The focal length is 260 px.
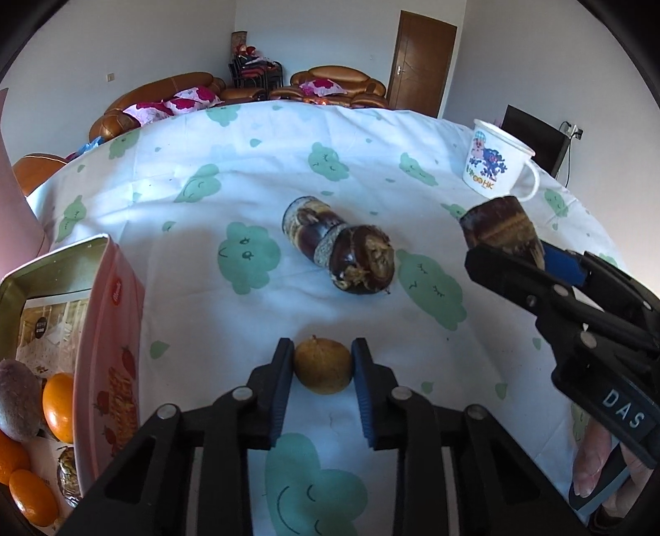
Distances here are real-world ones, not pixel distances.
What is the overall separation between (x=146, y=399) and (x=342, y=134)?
32.9 cm

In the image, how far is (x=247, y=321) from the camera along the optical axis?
0.439ft

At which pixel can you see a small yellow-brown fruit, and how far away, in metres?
(324, 365), 0.101 metres

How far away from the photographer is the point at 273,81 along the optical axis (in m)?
3.014

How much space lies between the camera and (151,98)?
1.609 meters

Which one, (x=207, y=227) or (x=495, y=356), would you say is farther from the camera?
(x=207, y=227)

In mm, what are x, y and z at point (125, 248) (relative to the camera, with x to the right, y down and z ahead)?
(-171, -19, 161)

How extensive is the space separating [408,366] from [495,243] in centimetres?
7.8

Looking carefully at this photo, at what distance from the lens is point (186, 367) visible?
0.110 metres

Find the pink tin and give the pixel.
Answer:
(116, 350)

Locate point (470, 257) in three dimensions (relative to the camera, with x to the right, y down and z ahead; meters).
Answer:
(0.065, -0.006, 0.105)

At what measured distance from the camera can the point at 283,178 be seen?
9.71 inches

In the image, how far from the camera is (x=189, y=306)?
13.5 cm

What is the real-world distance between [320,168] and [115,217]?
23.3 cm

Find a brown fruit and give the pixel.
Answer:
(16, 398)

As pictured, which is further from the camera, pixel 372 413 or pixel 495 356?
pixel 495 356

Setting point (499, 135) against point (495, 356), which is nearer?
point (495, 356)

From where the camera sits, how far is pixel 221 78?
2.717 metres

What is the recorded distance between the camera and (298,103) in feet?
0.922

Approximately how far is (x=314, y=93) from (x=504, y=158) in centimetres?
318.1
